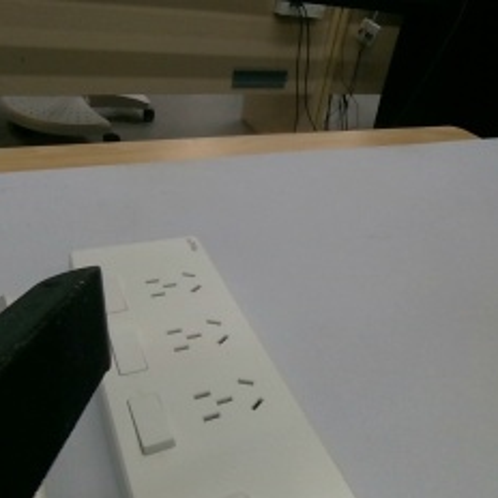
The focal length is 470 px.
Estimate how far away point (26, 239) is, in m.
0.336
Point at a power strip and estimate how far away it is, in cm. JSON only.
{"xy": [222, 453], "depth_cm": 20.0}
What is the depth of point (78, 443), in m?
0.218
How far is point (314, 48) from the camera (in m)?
1.637
